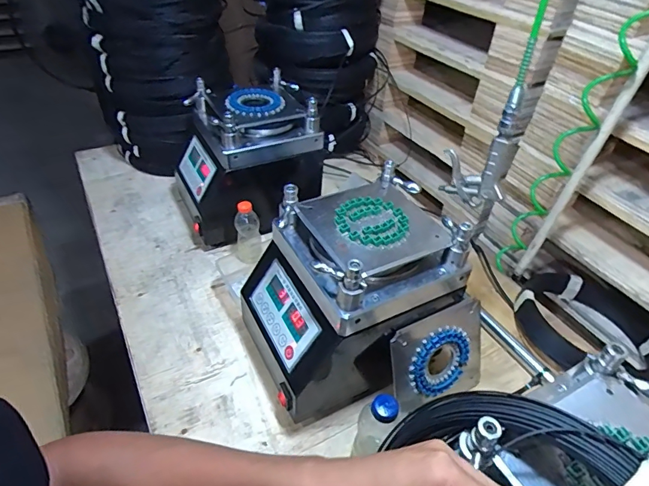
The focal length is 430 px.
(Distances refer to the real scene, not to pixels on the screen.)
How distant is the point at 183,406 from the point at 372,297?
360 millimetres

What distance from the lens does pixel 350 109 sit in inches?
45.91

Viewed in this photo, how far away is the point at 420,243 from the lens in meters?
0.58

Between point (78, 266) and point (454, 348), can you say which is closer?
point (454, 348)

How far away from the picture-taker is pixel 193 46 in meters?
0.95

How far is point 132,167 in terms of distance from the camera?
3.857 ft

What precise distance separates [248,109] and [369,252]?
1.518ft

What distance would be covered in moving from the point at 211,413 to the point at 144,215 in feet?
1.79

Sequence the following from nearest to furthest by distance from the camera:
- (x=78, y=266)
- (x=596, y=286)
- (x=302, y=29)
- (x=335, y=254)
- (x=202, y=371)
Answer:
1. (x=335, y=254)
2. (x=202, y=371)
3. (x=596, y=286)
4. (x=302, y=29)
5. (x=78, y=266)

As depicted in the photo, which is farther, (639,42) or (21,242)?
(21,242)

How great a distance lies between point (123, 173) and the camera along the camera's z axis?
3.771 ft

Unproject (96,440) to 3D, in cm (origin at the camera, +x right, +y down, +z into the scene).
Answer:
(-20.3, 17.5, 38.1)

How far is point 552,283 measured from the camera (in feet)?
2.98

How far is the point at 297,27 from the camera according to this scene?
1.06 m

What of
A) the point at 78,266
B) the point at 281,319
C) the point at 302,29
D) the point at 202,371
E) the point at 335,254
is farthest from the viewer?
the point at 78,266

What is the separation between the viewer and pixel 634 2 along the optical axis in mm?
687

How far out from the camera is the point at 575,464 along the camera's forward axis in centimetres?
35.8

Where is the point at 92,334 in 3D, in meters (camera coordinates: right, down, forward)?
(-0.869, 0.344, 1.604)

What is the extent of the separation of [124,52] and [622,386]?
3.483 feet

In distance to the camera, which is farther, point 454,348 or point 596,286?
point 596,286

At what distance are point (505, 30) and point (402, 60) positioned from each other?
0.42 m

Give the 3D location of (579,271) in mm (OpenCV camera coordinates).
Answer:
(558, 62, 937)

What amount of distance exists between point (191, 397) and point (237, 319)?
0.553 ft
